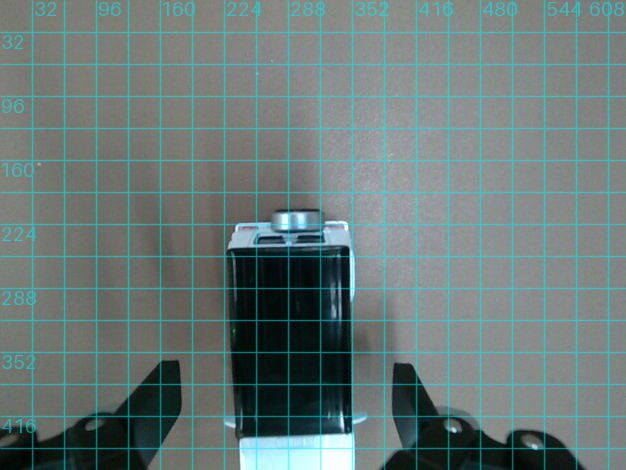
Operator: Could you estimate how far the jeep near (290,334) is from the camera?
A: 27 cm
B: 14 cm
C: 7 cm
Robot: B: 14 cm
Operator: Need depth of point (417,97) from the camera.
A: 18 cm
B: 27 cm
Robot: A: 18 cm
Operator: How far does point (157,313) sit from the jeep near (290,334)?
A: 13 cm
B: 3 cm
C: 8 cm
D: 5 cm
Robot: C: 8 cm
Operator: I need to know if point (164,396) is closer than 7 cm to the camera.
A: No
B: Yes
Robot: A: No
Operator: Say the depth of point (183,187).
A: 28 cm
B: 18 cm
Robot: B: 18 cm
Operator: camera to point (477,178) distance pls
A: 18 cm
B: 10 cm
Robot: A: 18 cm
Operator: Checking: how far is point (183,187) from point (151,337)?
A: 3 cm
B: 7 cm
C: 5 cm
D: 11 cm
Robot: B: 7 cm
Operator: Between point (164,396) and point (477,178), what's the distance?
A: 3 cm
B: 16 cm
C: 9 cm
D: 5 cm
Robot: B: 16 cm
